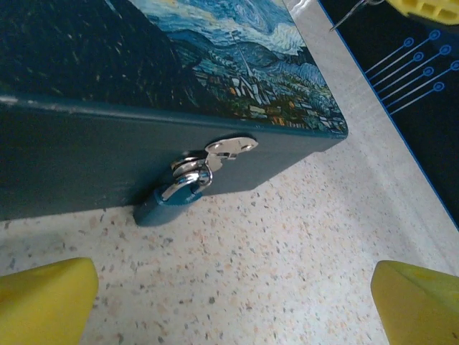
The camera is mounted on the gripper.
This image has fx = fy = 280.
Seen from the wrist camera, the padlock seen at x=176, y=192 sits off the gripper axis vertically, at 0.010 m up.
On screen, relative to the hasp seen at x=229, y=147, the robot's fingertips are lower.
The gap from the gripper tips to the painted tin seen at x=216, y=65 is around 0.072 m.
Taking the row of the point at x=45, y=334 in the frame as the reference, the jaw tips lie above it.
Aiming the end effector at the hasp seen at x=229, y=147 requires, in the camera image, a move up.
